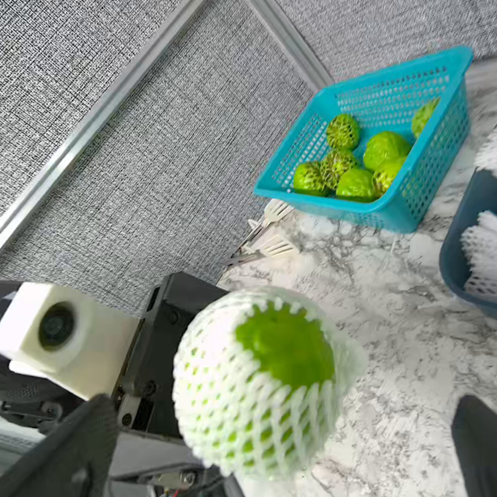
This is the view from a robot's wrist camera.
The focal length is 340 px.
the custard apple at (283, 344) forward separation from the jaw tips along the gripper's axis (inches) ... 1.4
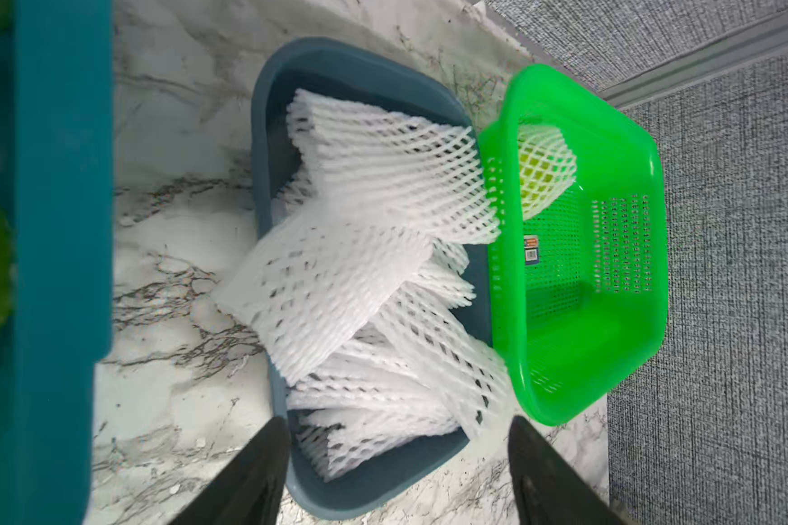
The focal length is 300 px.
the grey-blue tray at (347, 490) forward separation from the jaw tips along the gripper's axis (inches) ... 1.2
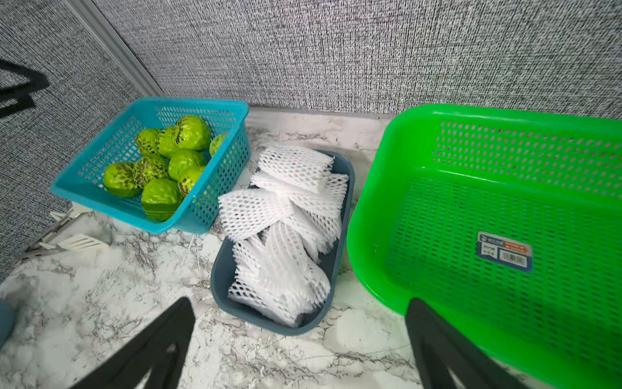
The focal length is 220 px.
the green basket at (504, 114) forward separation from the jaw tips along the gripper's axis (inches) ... 8.9
